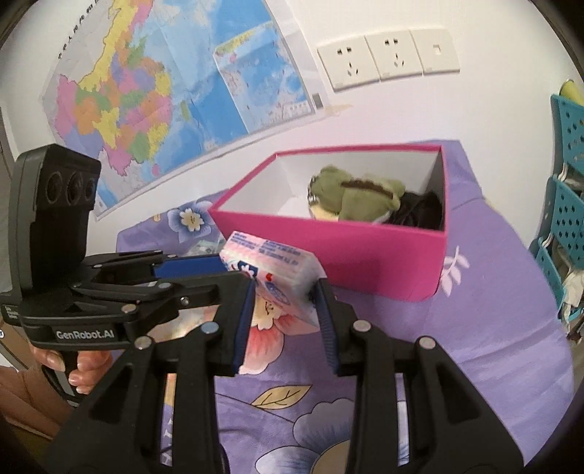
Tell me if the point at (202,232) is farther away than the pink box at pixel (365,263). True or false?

true

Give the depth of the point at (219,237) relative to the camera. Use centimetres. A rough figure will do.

43

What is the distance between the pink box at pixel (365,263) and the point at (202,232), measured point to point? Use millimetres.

425

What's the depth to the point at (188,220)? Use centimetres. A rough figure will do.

52

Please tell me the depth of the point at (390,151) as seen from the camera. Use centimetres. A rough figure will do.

27

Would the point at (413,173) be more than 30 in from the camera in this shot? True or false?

false

